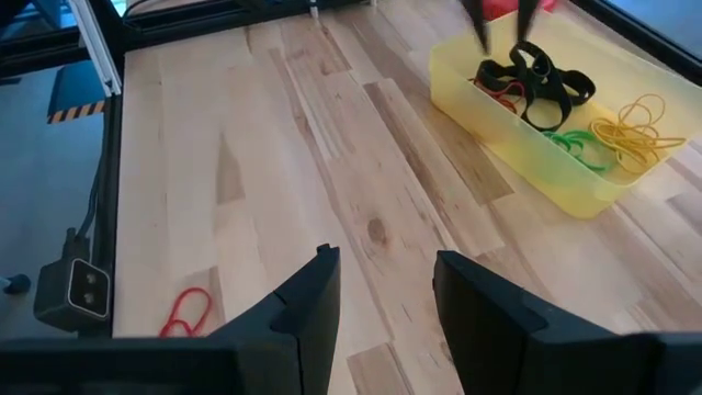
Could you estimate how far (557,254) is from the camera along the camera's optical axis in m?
0.330

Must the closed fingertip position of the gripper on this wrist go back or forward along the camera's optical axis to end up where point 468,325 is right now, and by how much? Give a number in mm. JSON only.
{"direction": "back", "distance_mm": 30}

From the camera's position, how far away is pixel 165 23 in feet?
1.872

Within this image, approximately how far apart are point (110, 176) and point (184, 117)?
0.370 ft

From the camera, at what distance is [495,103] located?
35.6cm

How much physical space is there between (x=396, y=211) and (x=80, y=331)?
0.967ft

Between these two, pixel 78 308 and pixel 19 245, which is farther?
pixel 19 245

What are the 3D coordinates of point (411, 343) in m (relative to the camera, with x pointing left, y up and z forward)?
(-0.043, -0.118, 0.289)

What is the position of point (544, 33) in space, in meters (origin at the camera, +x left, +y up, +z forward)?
(-0.248, 0.221, 0.472)

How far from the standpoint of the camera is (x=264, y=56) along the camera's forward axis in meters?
0.532

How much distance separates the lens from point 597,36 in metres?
0.533

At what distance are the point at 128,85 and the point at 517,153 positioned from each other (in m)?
0.524

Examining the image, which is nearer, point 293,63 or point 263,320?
point 263,320

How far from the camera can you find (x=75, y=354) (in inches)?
1.36

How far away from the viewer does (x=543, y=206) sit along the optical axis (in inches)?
14.20

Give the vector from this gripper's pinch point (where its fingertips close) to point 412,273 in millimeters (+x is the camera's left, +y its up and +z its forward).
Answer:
(-39, -50, 215)

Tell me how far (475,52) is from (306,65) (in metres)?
0.233

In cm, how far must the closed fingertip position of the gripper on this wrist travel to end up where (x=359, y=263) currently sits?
22.6

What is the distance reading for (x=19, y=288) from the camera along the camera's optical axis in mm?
1252

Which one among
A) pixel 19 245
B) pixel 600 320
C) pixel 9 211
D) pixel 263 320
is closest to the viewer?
pixel 263 320

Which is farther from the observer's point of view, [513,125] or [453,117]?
[453,117]

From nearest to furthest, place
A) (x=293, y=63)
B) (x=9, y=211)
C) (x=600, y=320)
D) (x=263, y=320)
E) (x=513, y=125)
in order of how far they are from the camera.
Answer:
(x=263, y=320) → (x=600, y=320) → (x=513, y=125) → (x=293, y=63) → (x=9, y=211)

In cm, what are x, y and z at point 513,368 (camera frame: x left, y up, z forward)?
(-2.7, -3.0, 6.2)

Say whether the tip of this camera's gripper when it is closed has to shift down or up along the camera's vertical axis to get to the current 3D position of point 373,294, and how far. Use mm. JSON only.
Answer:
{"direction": "down", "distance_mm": 66}

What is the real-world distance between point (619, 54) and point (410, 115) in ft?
0.825

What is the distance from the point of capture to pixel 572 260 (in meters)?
0.325

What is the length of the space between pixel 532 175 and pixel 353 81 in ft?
0.856
